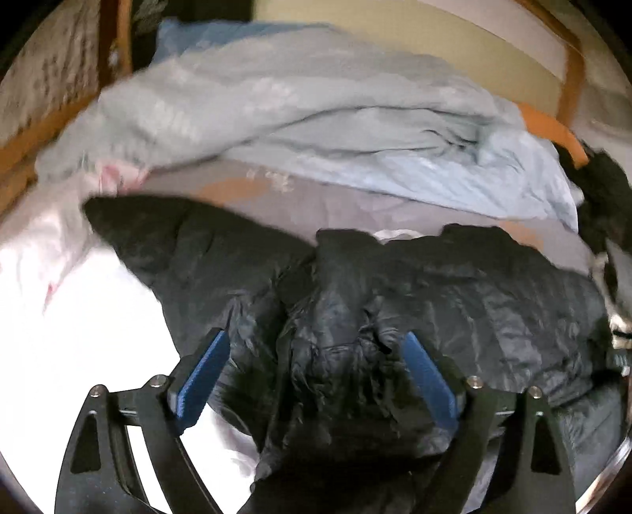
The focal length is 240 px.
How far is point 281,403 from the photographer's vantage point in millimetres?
149

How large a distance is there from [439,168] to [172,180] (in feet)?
1.667

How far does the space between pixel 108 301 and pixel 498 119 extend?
3.034 ft

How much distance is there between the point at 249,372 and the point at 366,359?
8.7cm

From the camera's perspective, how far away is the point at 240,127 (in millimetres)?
389

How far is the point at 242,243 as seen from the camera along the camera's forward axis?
23.8 cm

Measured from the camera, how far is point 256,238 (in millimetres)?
246

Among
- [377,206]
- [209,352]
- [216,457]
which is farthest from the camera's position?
[377,206]

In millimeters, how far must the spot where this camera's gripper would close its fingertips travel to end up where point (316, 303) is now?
62

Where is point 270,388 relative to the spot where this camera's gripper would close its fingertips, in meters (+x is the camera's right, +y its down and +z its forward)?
(-0.033, 0.059, 0.030)

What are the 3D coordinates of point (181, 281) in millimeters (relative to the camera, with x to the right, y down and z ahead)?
(-132, 19, 214)

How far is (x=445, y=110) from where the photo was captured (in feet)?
1.440

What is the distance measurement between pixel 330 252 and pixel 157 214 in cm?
24.8

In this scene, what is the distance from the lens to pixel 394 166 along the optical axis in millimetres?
404

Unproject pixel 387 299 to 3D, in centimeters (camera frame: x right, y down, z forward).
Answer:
(5.7, 2.9, 18.5)

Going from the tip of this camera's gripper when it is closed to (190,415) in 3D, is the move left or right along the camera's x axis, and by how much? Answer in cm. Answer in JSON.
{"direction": "left", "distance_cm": 4.3}

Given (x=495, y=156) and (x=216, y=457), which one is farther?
(x=495, y=156)

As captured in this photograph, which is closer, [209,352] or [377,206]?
[209,352]

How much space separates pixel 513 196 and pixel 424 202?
0.218 metres

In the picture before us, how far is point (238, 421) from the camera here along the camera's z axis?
135 mm

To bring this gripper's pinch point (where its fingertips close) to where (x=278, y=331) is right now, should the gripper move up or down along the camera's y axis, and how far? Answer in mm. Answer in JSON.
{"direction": "down", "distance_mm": 23}

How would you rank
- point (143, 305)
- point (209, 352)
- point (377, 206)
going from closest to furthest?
point (209, 352), point (143, 305), point (377, 206)

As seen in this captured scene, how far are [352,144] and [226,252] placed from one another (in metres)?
0.329

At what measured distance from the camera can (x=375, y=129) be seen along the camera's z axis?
1.363 ft

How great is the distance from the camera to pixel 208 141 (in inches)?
15.50

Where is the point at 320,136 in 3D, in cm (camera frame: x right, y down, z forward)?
(1.0, -23.8, 41.7)

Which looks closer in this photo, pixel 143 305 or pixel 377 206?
pixel 143 305
